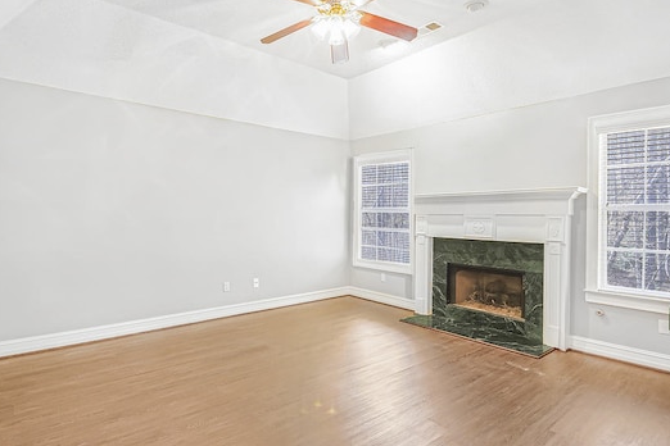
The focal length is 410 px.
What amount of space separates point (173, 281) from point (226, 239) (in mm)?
828

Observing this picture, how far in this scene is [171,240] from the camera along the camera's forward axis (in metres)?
4.75

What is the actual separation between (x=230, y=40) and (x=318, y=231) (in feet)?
9.54

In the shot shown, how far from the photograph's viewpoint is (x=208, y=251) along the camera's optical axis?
506 centimetres

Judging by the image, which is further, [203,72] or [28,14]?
[203,72]

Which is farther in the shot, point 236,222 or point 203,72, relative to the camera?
point 236,222

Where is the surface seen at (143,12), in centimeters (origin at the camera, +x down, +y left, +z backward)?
(-193, 175, -372)

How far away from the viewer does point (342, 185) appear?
21.3 ft

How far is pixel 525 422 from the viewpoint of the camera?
8.69 ft

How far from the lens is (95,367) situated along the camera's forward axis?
11.6 ft

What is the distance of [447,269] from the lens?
5.11 m

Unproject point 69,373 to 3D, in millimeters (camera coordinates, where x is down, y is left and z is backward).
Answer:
(1264, 2222, -3377)

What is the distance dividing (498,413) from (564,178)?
250 cm

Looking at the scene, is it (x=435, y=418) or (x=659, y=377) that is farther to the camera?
(x=659, y=377)

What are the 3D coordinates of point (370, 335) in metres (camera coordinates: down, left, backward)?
(1.25, -0.39, -4.52)

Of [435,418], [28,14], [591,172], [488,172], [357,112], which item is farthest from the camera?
[357,112]

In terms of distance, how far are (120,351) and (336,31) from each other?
11.6 feet

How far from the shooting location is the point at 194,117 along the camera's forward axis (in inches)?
192

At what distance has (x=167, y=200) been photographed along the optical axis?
4.71m

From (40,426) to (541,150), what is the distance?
4.82m

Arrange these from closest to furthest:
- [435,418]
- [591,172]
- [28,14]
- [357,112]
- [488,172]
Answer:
[435,418], [28,14], [591,172], [488,172], [357,112]

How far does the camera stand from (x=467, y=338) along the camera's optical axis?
4353mm

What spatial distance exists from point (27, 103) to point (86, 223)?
1234 mm
